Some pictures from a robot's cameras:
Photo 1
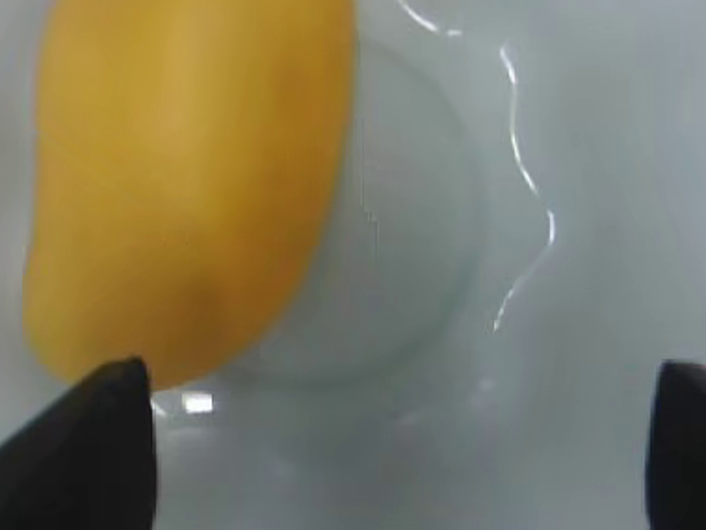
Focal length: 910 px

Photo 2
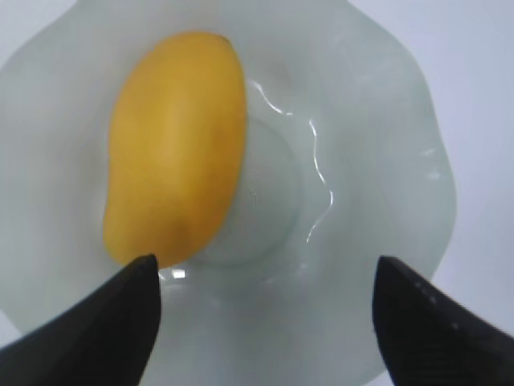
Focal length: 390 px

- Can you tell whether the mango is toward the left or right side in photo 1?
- left
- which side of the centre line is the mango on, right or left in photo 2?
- left
